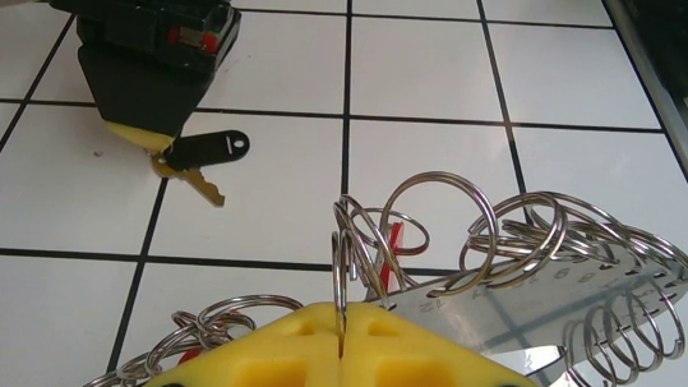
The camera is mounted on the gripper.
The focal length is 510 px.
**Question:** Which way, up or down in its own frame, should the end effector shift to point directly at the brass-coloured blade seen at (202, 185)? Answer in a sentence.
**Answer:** Shift down.

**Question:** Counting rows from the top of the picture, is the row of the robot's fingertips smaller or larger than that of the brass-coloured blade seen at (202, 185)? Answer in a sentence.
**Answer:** The row number is larger for the robot's fingertips.

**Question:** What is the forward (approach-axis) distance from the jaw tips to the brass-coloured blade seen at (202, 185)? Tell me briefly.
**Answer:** 170 mm.

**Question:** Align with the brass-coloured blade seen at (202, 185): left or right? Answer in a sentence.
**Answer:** It's left for the brass-coloured blade seen at (202, 185).

